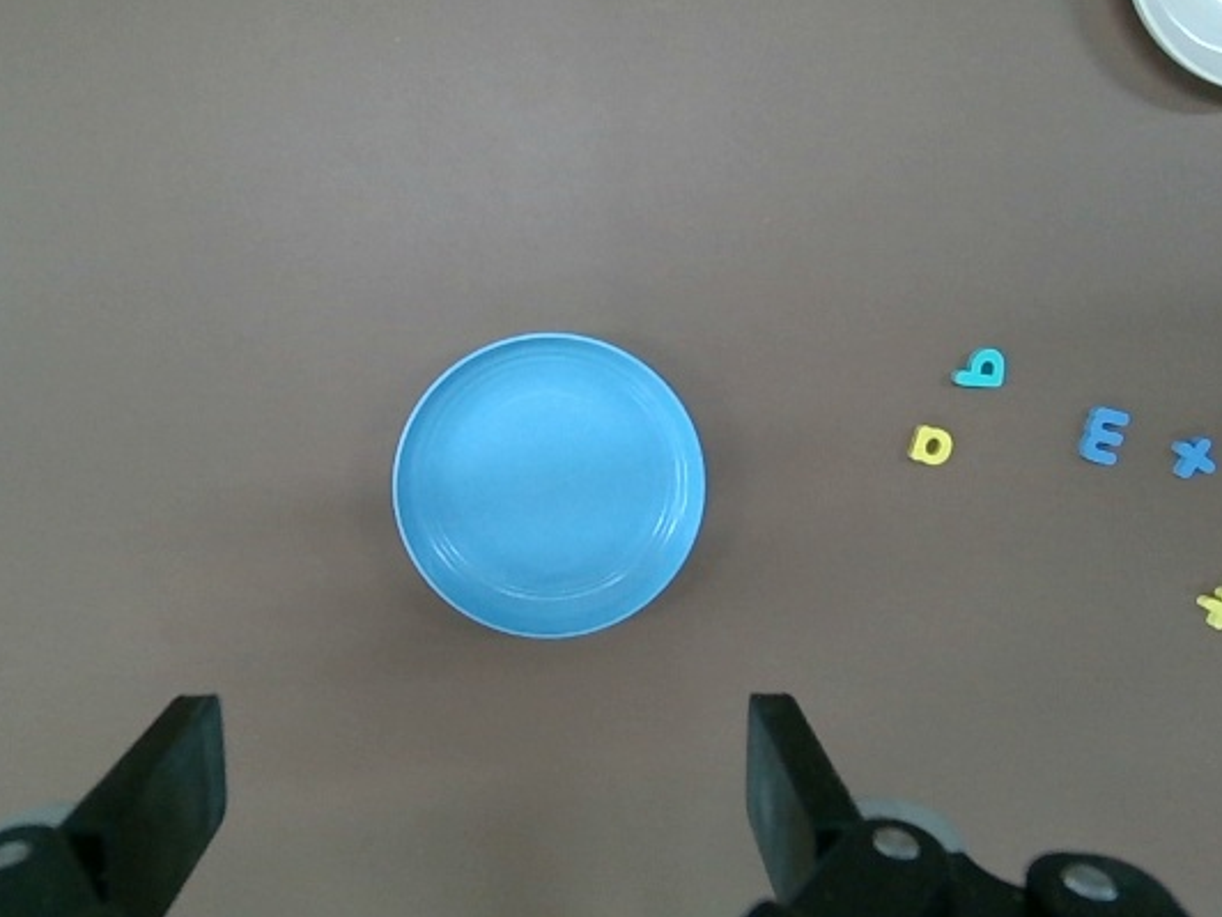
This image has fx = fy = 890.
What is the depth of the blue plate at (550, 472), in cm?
56.1
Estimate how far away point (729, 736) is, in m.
0.611
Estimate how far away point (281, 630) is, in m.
0.595
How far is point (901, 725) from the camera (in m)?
0.613
